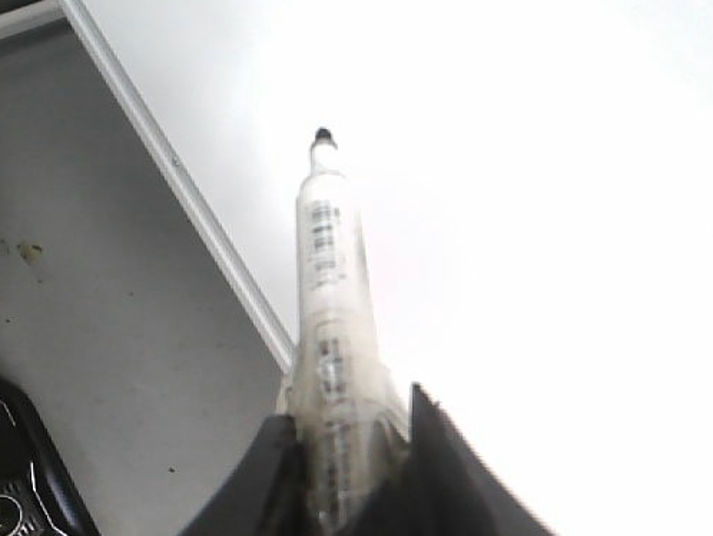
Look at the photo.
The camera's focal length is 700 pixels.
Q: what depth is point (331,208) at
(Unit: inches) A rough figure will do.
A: ~12 in
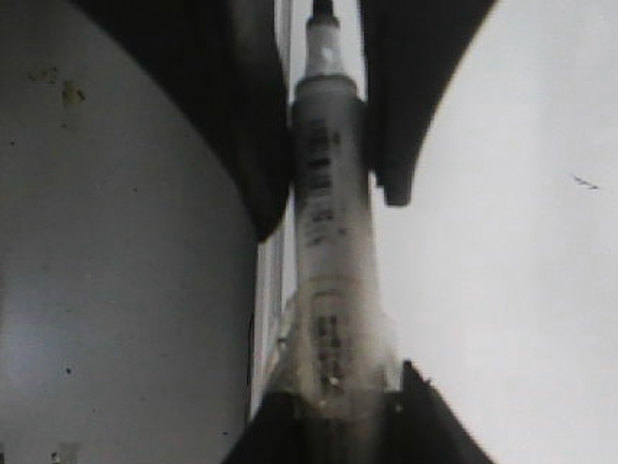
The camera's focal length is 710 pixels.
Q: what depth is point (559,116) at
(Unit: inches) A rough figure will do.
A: ~12 in
